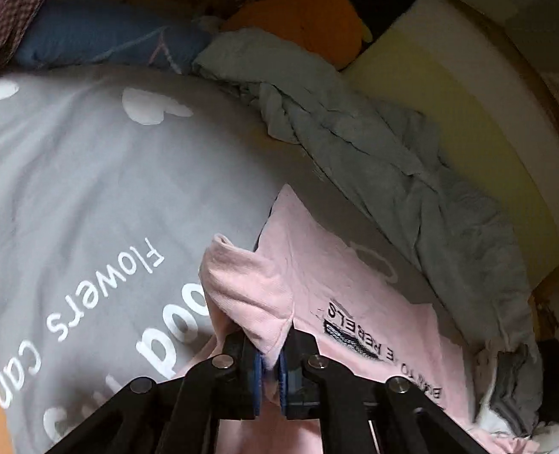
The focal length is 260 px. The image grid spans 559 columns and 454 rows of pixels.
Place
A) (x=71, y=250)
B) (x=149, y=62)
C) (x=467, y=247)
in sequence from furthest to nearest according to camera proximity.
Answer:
(x=467, y=247)
(x=149, y=62)
(x=71, y=250)

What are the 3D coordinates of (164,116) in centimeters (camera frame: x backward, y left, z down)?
(-30.9, 15.3, -15.3)

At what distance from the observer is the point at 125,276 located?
0.476ft

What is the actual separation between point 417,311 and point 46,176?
50.4cm

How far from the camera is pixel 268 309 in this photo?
93mm

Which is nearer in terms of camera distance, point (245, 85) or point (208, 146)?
point (208, 146)

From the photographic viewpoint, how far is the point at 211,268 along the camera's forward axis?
3.79 inches

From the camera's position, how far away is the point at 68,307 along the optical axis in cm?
10.6

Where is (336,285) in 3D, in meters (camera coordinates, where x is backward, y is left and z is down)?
(-0.286, -0.065, 0.065)

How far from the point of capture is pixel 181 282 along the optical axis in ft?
0.564

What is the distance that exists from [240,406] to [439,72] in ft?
3.768

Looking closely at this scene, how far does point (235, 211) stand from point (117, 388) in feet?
0.646

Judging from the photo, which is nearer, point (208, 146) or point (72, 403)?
point (72, 403)

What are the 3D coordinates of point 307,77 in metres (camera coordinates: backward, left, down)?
(-0.555, -0.071, -0.358)

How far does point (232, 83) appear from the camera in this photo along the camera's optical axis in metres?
0.520

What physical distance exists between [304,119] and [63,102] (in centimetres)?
47.3

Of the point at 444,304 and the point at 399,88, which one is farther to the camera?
the point at 399,88

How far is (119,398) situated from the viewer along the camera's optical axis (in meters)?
0.052

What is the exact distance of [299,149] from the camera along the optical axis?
1.787ft

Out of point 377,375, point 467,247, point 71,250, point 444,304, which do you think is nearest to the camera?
point 71,250

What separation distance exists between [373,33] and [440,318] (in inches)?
38.59

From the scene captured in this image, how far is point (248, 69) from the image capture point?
50.0 centimetres

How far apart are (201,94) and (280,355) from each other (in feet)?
1.625
